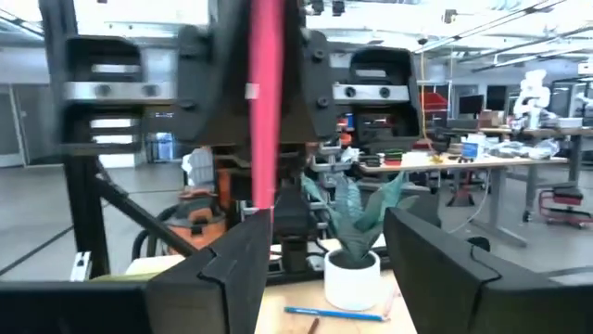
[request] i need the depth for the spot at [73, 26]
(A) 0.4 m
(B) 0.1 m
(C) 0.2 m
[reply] (A)
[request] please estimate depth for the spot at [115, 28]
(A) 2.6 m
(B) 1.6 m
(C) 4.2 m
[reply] (C)
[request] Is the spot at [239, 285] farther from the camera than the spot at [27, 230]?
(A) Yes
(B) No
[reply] (B)
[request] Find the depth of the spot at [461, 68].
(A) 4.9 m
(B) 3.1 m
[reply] (A)
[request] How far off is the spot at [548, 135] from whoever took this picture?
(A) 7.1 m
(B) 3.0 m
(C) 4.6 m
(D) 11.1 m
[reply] (B)
